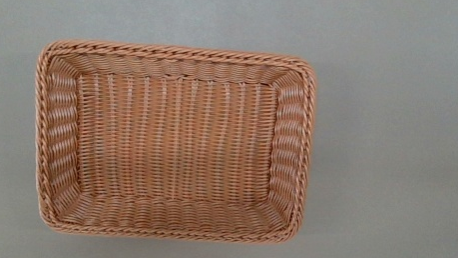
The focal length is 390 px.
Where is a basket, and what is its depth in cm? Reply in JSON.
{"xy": [166, 141], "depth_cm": 54.1}
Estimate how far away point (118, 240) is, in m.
0.560
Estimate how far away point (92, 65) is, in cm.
49.5
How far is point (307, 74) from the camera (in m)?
0.472
